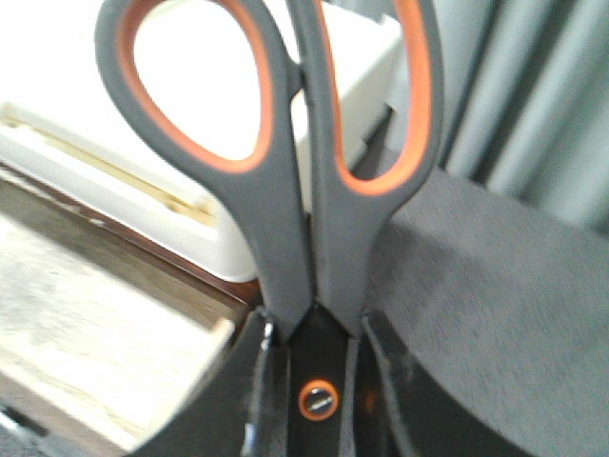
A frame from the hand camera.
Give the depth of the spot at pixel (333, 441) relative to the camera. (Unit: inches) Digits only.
4.5
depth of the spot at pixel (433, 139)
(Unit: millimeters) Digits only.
111
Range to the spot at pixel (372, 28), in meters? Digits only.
0.380
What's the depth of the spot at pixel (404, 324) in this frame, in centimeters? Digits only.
51.1
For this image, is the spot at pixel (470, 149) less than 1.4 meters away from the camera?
Yes
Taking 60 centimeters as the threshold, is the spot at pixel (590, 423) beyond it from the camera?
No
